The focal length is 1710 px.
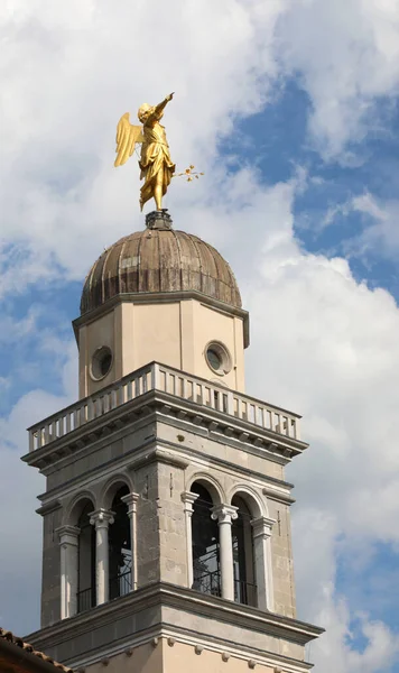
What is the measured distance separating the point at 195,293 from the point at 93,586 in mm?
8154

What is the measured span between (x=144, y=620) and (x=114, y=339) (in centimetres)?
838

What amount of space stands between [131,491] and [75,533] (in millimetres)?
2790

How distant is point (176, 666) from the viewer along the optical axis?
1567 inches

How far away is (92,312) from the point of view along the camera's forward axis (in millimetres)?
46469

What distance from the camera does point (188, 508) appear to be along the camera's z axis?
138 ft

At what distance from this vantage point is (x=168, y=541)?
41312mm

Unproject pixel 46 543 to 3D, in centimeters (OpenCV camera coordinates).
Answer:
(-401, 542, 4488)

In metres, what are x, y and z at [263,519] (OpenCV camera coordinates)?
(1.66, 4.73, 44.19)

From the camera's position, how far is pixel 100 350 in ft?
151

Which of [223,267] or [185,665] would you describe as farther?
[223,267]

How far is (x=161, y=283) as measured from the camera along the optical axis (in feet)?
150

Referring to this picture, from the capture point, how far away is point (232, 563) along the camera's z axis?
42.9m

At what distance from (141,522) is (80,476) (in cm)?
325

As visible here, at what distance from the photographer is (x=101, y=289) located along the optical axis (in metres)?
46.6

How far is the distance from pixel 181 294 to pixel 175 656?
10.2m

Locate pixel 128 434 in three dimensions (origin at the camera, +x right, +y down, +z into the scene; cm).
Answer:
(-180, 248, 4331)

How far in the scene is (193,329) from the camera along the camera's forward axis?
148ft

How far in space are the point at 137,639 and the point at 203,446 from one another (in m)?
5.56
